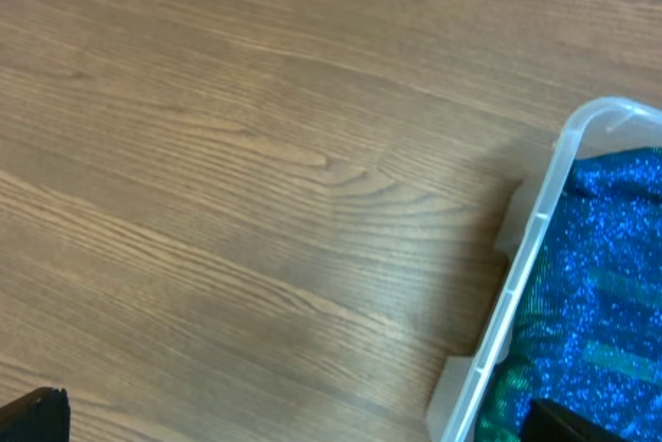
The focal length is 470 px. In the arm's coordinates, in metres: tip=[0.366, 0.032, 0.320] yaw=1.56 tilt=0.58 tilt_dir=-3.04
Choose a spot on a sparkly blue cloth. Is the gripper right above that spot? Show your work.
Sparkly blue cloth: at (641, 264)
Going straight down, the gripper lands at: (316, 334)
Gap right in the image ≈ 0.203 m
Gap up in the image ≈ 0.051 m
Image right, in the arm's axes = (cos(yaw), sin(yaw)) = (cos(1.56), sin(1.56)) = (0.011, 1.000)
Image up, in the arm's axes = (-sin(yaw), cos(yaw)) = (-1.000, 0.011)
Move = gap right × image right + gap up × image up = 0.203 × (0.011, 1.000) + 0.051 × (-1.000, 0.011) = (-0.049, 0.204) m
Goal = tip + move = (0.366, 0.032) + (-0.049, 0.204) = (0.317, 0.236) m
Length of the move = √((-0.049)² + 0.204²) = 0.210 m
Lined up (within 0.02 m)? 0.210 ≥ 0.02, so no
